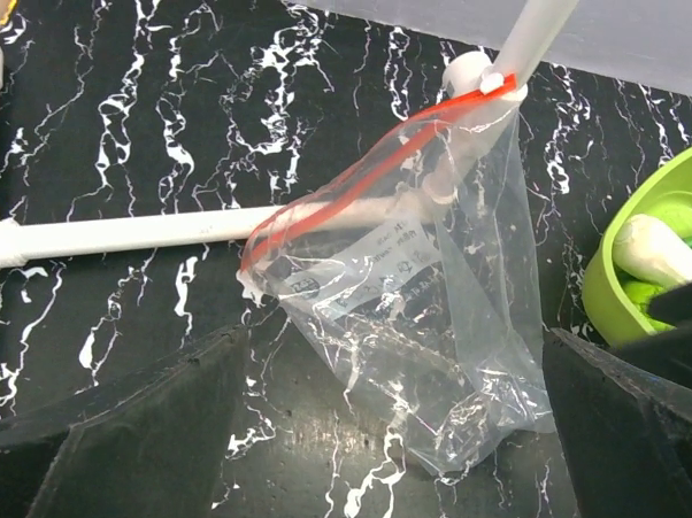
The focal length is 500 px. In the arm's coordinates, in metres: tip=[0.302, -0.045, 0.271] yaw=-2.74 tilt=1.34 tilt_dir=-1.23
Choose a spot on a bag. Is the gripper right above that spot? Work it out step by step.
Bag: at (364, 280)
Spot straight below the gripper: (312, 448)
Gap right in the image ≈ 0.031 m
Gap up in the image ≈ 0.128 m
Image right, in the arm's axes = (cos(yaw), sin(yaw)) = (cos(-2.74), sin(-2.74)) = (-0.920, -0.391)
Image up, in the arm's axes = (-sin(yaw), cos(yaw)) = (0.391, -0.920)
Move = gap right * image right + gap up * image up = 0.031 * (-0.920, -0.391) + 0.128 * (0.391, -0.920) = (0.022, -0.130) m
Target = tip + move = (0.302, -0.045) + (0.022, -0.130) = (0.324, -0.175) m
Length of the move = sqrt(0.022^2 + (-0.130)^2) = 0.132 m
Lined up (within 0.02 m)? 0.132 >= 0.02, so no
